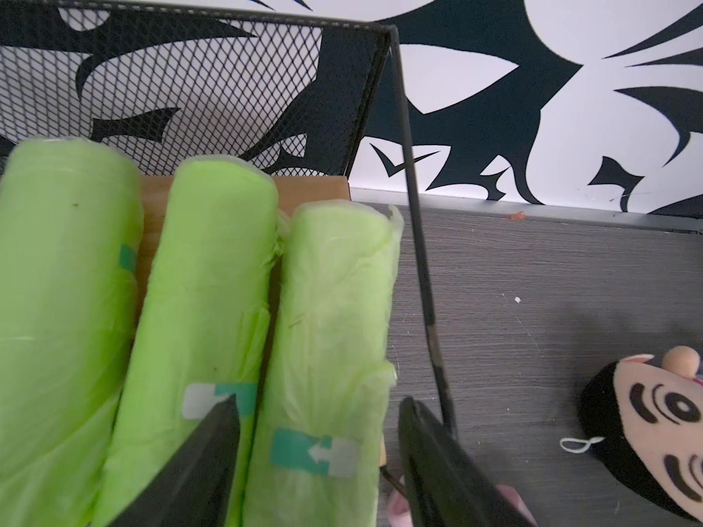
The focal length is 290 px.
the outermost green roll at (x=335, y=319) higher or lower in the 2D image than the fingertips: Higher
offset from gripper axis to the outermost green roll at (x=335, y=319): Right by 0.8 centimeters, up by 2.0 centimeters
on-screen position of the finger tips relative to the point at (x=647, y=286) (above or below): Below
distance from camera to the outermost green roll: 10.6 centimeters
